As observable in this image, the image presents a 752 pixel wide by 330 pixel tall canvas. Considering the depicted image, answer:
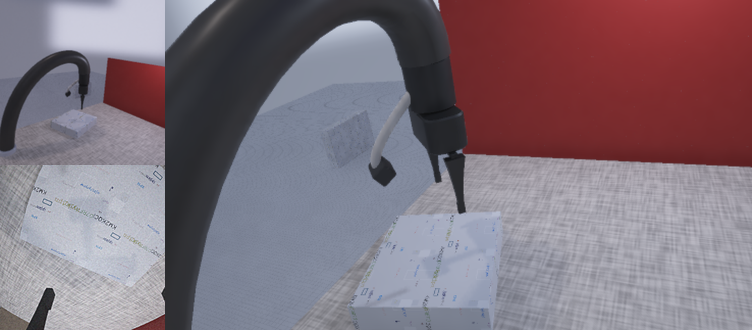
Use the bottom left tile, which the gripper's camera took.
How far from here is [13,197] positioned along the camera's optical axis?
0.676 ft

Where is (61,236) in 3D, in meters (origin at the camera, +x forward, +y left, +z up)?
(0.187, 0.034, 0.018)

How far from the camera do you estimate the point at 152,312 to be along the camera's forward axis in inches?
14.17

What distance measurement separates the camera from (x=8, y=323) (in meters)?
1.07

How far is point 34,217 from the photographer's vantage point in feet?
0.58

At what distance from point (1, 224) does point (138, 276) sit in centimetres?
32.3

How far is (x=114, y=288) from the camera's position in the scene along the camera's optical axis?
30.1cm

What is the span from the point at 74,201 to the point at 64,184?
0.094ft

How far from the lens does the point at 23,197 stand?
0.20 meters

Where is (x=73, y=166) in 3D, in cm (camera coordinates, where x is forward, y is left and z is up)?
(13.4, 1.6, 10.7)

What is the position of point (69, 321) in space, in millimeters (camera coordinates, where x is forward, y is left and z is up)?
(425, 62, -298)

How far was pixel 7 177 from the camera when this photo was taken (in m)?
0.18

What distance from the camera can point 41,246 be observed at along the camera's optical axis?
20.0 cm

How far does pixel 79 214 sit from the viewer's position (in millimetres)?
167
